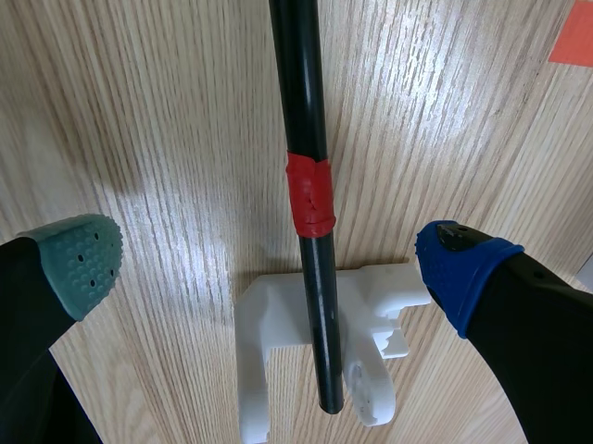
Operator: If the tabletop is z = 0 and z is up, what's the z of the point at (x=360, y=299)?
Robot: Its height is 1.8 cm.
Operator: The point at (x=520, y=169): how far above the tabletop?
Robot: Its height is 0.0 cm.
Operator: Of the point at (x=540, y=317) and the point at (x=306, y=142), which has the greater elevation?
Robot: It's the point at (x=540, y=317).
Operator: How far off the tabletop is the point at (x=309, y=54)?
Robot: It's 2.8 cm up.
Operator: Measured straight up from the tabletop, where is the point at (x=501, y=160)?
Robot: It's 0.0 cm up.
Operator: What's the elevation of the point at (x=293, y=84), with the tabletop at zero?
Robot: Its height is 2.9 cm.
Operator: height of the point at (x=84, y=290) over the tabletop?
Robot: It's 4.8 cm up.
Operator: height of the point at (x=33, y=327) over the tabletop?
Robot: Its height is 6.1 cm.
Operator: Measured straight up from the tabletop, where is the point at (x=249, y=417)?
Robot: It's 5.2 cm up.
